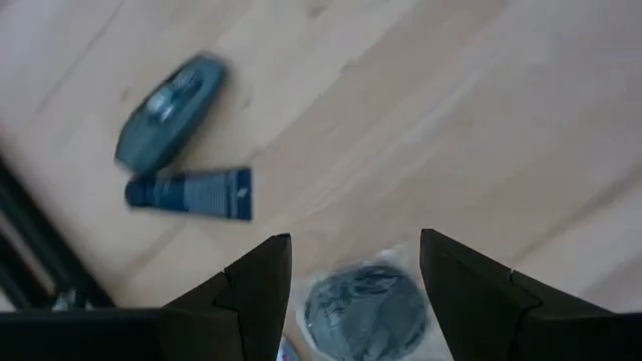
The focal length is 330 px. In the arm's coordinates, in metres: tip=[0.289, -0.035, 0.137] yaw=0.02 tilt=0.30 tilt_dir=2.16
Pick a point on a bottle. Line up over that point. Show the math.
Bottle: pixel (208, 194)
Going straight down, the gripper lands at: (368, 190)
Gap right in the picture ≈ -0.130 m
Gap up in the picture ≈ -0.003 m
Picture right, in the arm's axes = (cos(yaw), sin(yaw)) = (cos(0.02), sin(0.02)) = (1.000, 0.020)
Picture up, in the arm's axes = (-sin(yaw), cos(yaw)) = (-0.020, 1.000)
Move = gap right × picture right + gap up × picture up = -0.130 × (1.000, 0.020) + (-0.003) × (-0.020, 1.000) = (-0.130, -0.006) m
Target = tip + move = (0.289, -0.035) + (-0.130, -0.006) = (0.159, -0.041) m
Length of the move = √((-0.130)² + (-0.006)²) = 0.130 m
Lined up to begin with (within 0.02 m)? 0.130 ≥ 0.02, so no
